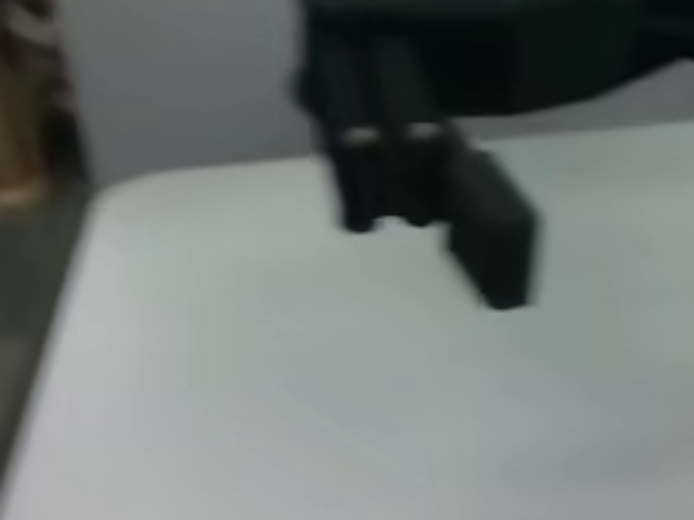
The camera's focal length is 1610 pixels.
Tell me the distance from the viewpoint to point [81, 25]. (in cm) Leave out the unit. 80.9
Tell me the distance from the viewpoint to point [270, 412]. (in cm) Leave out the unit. 55.5
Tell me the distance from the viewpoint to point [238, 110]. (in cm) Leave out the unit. 81.3
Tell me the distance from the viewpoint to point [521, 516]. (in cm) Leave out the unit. 48.9
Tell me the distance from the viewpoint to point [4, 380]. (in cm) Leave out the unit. 203.3
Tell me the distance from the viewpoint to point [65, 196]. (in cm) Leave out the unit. 247.5
